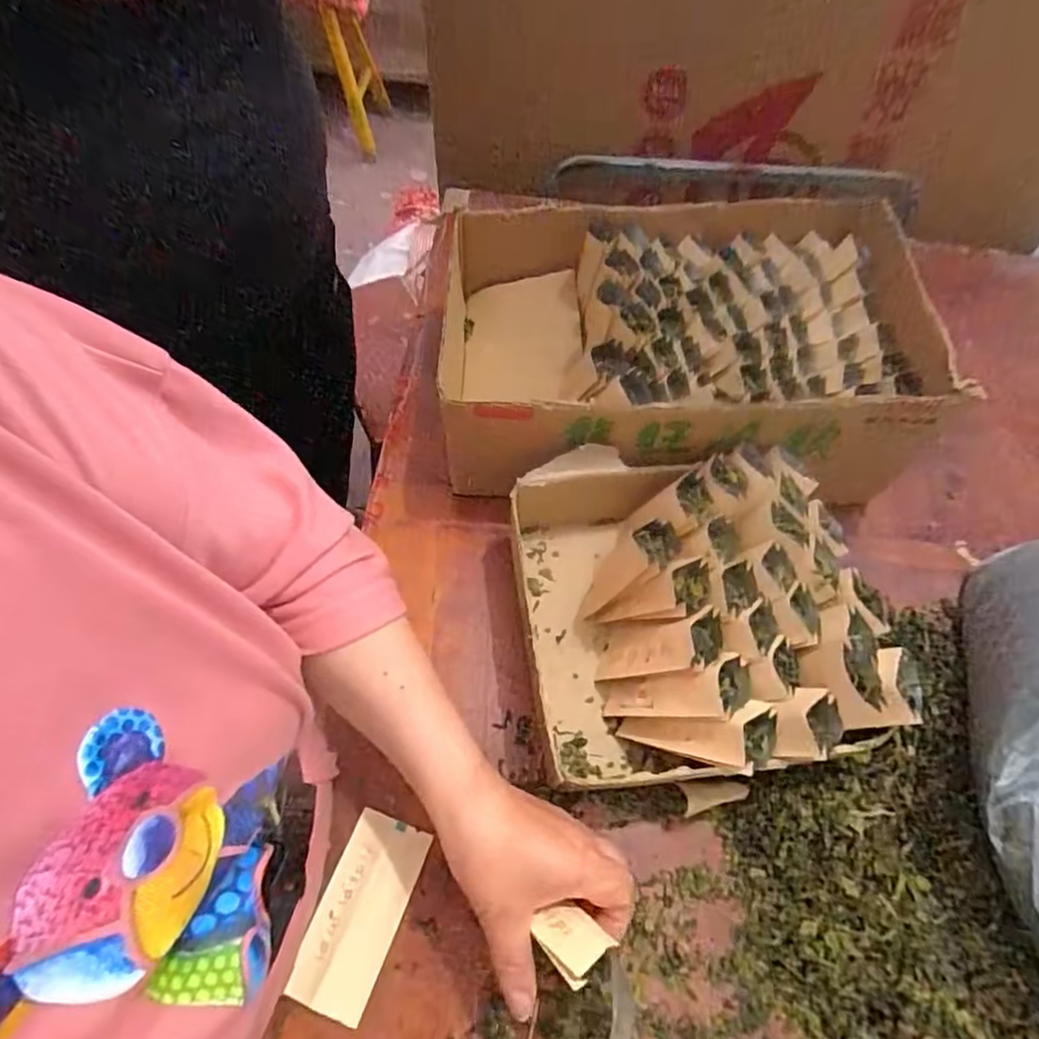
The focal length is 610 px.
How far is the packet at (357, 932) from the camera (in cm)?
39.8
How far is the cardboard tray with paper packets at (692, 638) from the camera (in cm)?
45.3
